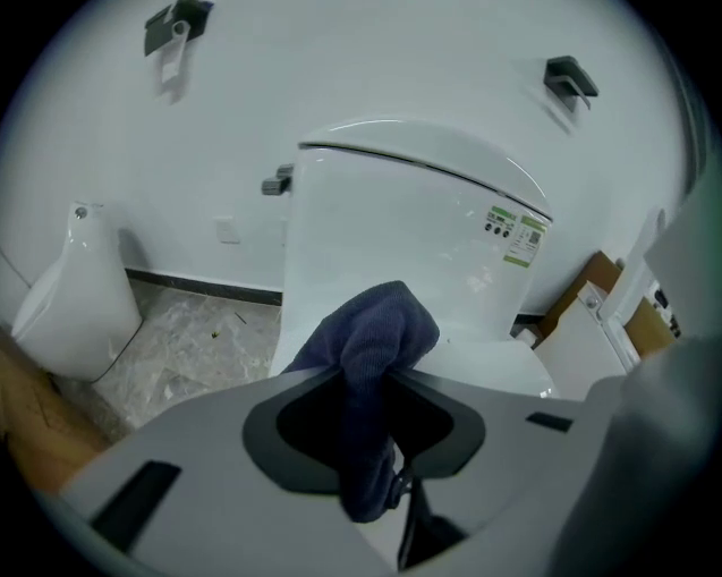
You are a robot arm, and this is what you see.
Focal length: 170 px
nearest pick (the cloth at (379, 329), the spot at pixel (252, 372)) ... The cloth at (379, 329)
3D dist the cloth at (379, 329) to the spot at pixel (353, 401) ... 4.5 cm
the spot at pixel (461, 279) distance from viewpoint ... 22.4 cm
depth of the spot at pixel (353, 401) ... 8.8 cm
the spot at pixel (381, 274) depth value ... 21.3 cm
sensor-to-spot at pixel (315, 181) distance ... 14.9 cm
